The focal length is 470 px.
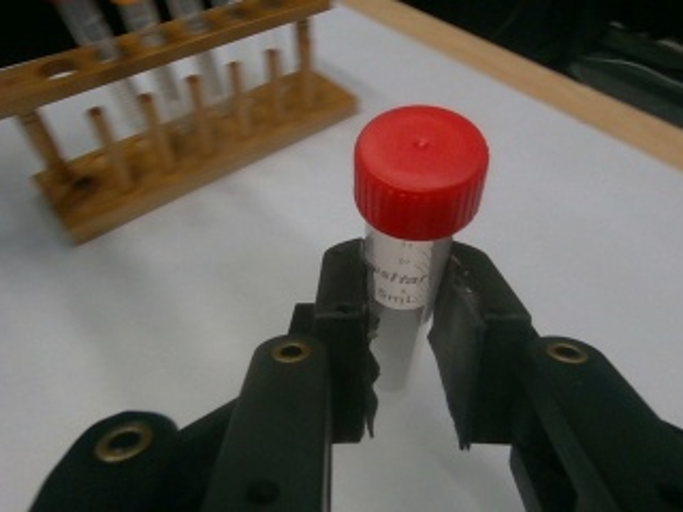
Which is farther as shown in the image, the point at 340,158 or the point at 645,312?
the point at 340,158

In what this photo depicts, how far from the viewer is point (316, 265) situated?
0.944 ft

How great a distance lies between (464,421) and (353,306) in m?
0.030

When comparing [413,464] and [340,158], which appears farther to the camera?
[340,158]

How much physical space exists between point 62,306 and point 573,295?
298 millimetres

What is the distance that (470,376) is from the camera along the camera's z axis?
0.258 ft

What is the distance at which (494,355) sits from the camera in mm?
75

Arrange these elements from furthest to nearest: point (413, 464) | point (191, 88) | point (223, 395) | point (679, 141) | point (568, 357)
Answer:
point (679, 141) → point (191, 88) → point (223, 395) → point (413, 464) → point (568, 357)

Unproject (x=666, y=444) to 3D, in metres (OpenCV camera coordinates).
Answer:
(0.037, 0.021, 0.051)

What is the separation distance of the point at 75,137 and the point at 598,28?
1.863m

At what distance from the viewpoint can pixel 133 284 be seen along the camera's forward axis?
277mm

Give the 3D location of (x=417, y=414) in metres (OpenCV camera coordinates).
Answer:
(0.037, 0.078, 0.227)

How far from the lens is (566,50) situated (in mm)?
1563

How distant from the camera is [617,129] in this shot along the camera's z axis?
0.420 meters

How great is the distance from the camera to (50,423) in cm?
22.4

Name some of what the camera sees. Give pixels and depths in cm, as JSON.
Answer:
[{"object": "tube", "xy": [406, 289], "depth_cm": 8.4}, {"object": "wooden rack", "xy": [182, 107], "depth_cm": 32.9}]

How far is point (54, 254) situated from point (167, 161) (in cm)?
9.1

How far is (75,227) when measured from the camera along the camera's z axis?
0.289 m
